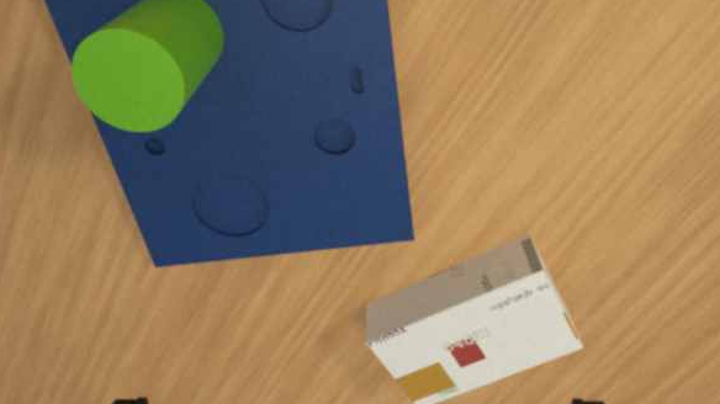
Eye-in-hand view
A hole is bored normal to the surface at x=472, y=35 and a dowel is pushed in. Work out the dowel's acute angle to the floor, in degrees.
90 degrees
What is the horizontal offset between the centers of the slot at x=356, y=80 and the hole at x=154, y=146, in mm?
113 mm
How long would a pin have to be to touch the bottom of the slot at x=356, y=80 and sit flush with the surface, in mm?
4 mm
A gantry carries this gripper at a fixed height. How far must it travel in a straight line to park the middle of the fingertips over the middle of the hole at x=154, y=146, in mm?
117 mm
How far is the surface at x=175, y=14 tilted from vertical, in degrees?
0 degrees
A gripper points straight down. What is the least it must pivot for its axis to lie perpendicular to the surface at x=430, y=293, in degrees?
90 degrees
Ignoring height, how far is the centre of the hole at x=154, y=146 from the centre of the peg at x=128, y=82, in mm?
64 mm
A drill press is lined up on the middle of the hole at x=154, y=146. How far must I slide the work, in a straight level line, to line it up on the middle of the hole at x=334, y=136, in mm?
94 mm
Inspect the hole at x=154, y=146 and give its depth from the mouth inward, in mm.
5 mm
